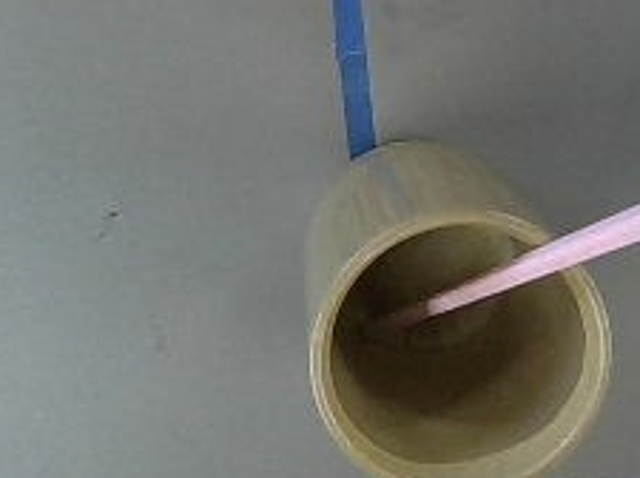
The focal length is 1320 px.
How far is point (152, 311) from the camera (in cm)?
48.5
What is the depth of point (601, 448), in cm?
49.6
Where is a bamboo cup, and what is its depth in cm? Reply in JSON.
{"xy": [453, 368], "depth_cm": 44.8}
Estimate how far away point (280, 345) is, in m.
0.488
